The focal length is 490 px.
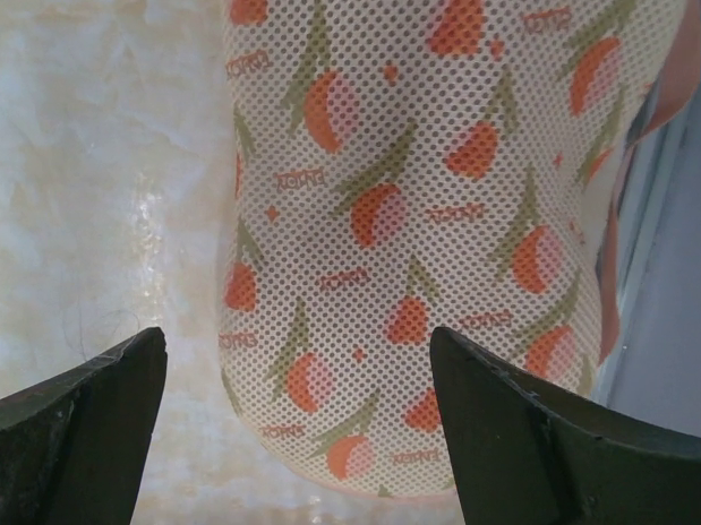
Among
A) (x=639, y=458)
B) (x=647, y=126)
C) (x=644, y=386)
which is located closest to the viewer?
(x=639, y=458)

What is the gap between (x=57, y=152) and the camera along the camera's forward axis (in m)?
0.217

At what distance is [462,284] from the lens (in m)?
0.212

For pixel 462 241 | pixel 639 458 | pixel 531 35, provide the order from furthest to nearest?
pixel 462 241
pixel 531 35
pixel 639 458

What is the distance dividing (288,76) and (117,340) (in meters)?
0.160

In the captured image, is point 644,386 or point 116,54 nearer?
point 116,54

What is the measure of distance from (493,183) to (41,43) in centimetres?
20.2

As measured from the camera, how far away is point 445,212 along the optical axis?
7.73 inches

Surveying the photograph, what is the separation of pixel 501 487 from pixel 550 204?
13.5cm

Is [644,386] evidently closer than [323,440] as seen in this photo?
No

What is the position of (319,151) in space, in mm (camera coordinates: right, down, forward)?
(-13, -44, 194)

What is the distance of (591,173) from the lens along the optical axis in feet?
0.732

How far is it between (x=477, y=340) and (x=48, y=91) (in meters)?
0.223

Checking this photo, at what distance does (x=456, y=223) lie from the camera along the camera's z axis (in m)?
0.198

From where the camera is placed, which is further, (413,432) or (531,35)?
(413,432)

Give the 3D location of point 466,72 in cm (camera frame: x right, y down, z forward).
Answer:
(4.0, -6.6, 17.4)

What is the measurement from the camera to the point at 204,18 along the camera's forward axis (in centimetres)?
21.2

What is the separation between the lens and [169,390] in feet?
0.845

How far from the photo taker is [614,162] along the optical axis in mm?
243

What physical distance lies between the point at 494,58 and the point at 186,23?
13.3cm

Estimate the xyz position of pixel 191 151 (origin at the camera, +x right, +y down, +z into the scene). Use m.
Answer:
(-0.075, -0.053, 0.226)

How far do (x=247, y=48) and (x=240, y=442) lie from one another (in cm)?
20.5

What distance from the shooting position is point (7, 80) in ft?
0.676
